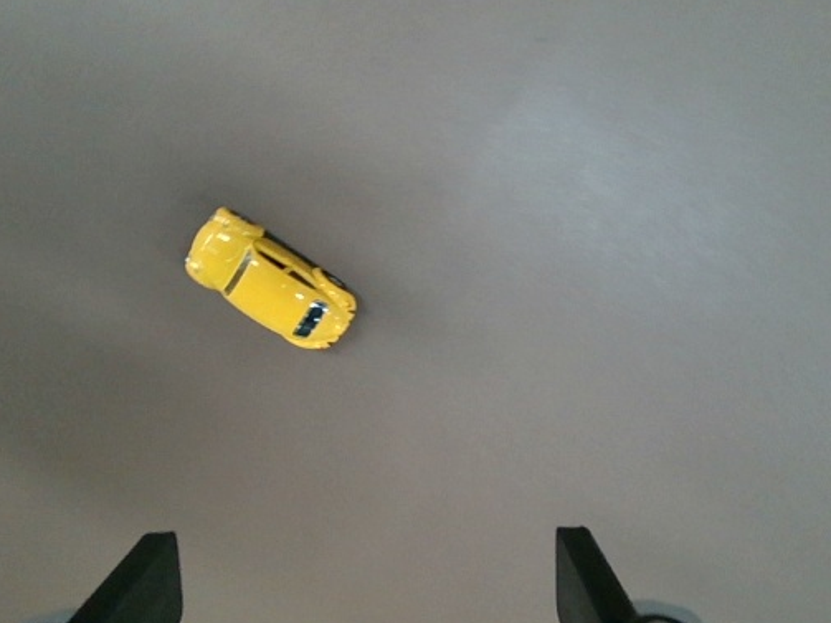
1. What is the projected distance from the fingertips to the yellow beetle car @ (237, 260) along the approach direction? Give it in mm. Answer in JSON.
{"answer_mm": 205}
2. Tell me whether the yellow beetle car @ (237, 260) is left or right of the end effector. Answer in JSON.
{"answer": "left"}
